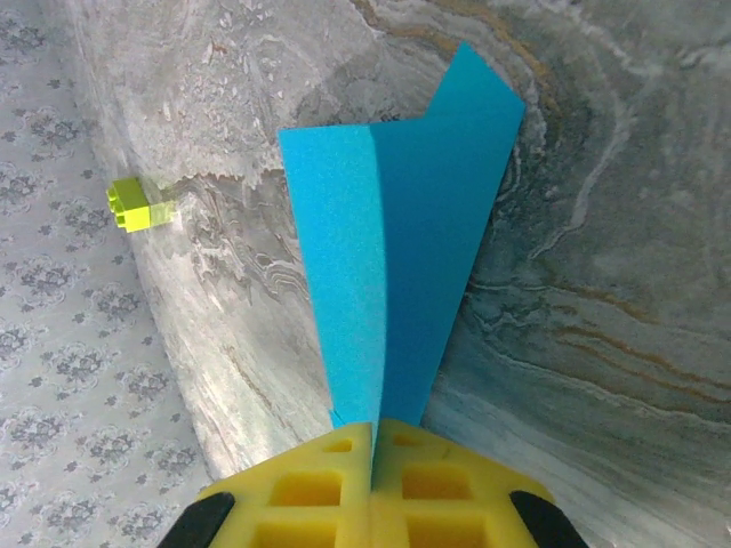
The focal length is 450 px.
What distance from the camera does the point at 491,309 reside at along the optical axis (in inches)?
3.82

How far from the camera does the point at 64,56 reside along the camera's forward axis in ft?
1.61

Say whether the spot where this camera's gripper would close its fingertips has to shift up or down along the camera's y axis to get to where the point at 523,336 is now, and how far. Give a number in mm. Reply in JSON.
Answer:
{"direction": "up", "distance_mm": 23}

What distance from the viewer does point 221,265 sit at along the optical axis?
25.2cm

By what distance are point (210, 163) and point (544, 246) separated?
175 millimetres

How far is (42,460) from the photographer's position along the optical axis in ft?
1.76

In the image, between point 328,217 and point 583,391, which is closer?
point 583,391

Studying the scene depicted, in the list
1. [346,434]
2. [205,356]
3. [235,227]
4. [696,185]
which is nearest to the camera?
[696,185]

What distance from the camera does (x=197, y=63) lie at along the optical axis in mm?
187

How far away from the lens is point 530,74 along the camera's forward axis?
0.07 meters

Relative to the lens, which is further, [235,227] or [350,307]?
[235,227]

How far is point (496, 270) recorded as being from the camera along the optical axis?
0.09 metres

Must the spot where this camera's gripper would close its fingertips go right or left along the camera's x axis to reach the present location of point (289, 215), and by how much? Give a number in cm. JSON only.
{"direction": "left", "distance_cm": 2.9}

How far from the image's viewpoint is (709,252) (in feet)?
0.20

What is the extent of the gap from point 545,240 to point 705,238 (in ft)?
0.08

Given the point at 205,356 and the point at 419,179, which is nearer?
the point at 419,179

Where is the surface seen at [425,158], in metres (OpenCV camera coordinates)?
(0.009, -0.019, 0.071)

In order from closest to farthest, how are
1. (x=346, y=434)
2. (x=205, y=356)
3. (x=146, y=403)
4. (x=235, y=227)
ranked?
(x=346, y=434), (x=235, y=227), (x=205, y=356), (x=146, y=403)

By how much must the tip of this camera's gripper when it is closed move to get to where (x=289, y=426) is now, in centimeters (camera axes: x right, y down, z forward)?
(-4.4, 4.8, 15.1)

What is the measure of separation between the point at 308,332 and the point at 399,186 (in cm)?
11.9

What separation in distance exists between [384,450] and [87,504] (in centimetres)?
65.8

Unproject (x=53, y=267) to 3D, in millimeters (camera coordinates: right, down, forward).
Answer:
(-388, -8, 545)

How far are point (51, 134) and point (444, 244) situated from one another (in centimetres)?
63.5

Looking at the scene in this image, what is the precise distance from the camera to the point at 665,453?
0.08 meters

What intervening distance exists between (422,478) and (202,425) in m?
0.51

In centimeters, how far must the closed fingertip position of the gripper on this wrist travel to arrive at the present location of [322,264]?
5.7

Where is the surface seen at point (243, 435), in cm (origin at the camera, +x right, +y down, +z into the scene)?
(-9.7, 12.7, 35.0)
